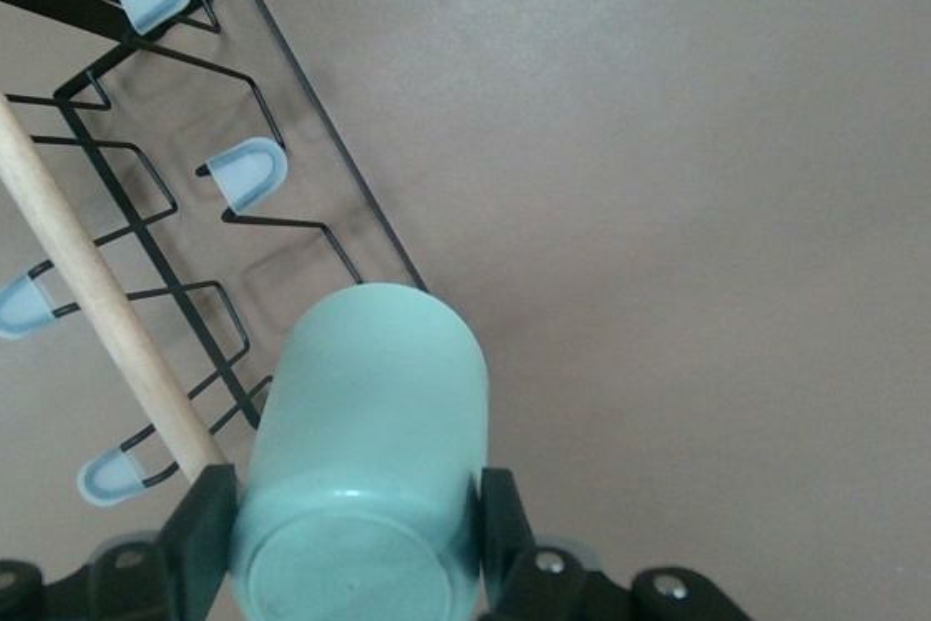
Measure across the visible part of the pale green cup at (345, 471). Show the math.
Physical size ≈ 5.2 cm
Edges: (251, 465), (477, 480)
Apparent size = √((477 - 251)² + (480 - 465)²) = 226 px
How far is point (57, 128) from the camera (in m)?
0.37
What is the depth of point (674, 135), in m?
0.34
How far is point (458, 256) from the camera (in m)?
0.36
